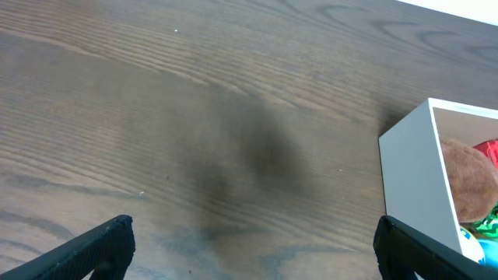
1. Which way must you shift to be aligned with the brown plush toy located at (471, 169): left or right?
Right.
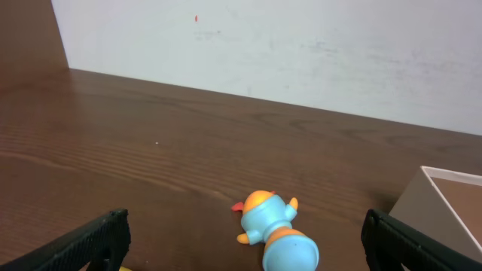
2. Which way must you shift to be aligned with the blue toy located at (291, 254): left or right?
Right.
